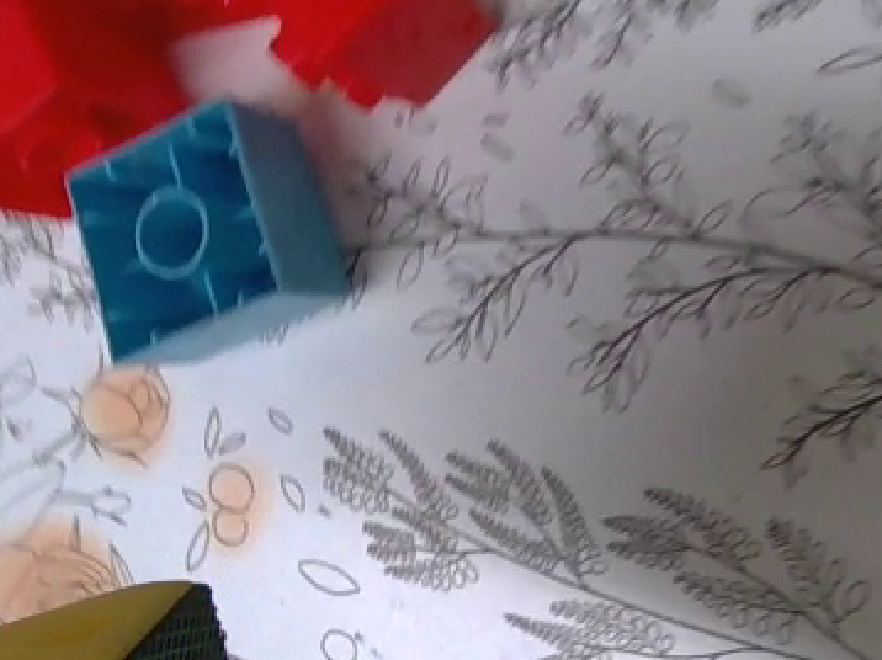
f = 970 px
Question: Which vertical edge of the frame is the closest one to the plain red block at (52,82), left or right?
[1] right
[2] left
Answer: 2

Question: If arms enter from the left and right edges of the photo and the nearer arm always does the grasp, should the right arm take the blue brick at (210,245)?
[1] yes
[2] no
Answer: 2

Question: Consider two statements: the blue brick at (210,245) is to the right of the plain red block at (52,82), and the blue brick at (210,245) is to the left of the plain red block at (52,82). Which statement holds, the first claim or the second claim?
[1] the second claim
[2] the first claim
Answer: 2

